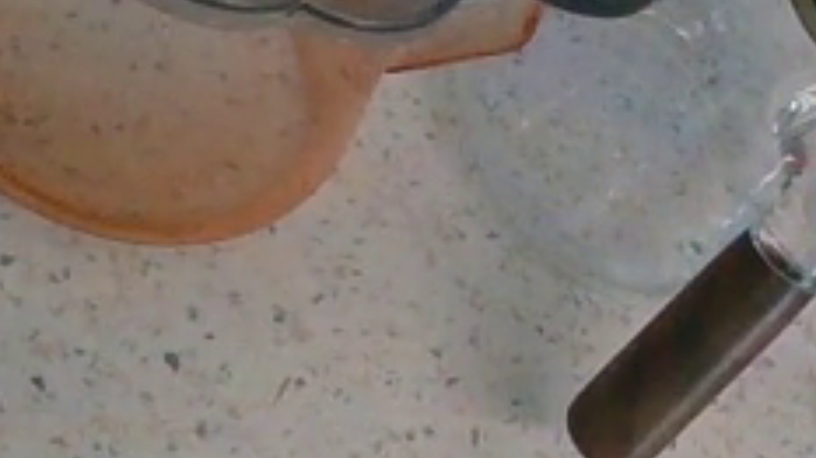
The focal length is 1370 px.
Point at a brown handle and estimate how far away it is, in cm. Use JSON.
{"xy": [740, 305], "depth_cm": 27.8}
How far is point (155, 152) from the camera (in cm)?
30.0
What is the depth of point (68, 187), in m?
0.28
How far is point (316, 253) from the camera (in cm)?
31.6
